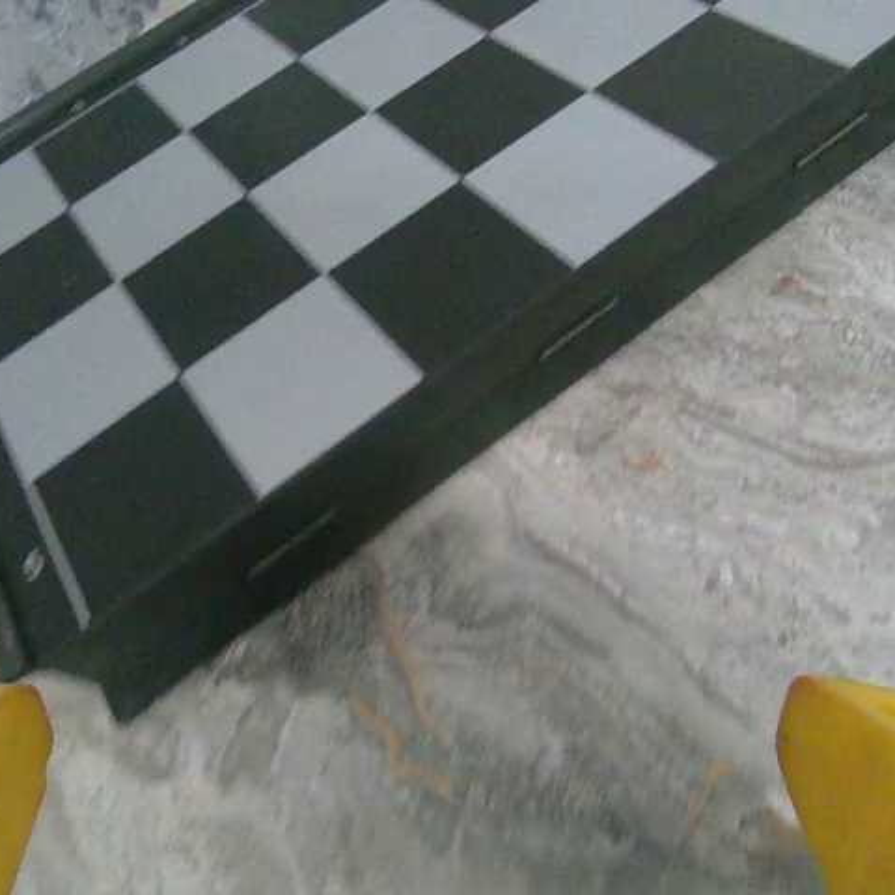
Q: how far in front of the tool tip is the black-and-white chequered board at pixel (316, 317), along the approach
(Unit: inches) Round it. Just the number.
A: 4
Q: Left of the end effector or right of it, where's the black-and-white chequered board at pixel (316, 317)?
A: left
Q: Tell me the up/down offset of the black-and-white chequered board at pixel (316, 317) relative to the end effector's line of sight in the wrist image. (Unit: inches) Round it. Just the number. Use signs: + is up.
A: 1
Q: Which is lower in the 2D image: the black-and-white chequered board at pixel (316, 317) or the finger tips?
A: the finger tips
